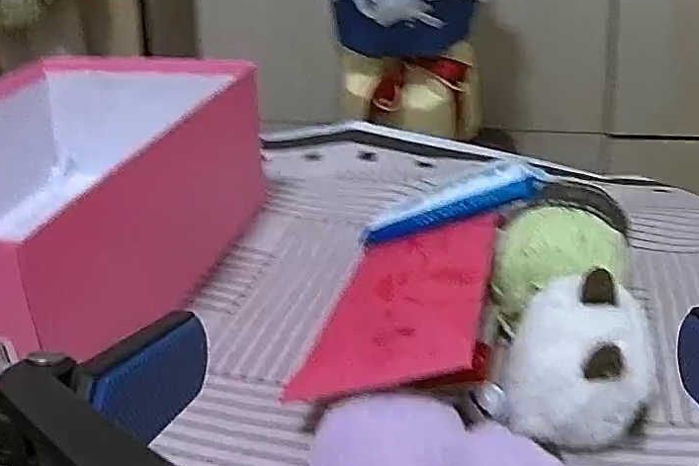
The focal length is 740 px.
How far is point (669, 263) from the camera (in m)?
0.50
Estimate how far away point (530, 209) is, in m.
0.42
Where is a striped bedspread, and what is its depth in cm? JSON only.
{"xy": [291, 287], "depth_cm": 46.0}
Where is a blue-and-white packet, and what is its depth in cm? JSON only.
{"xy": [449, 203], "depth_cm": 47.2}
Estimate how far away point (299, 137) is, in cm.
74.7
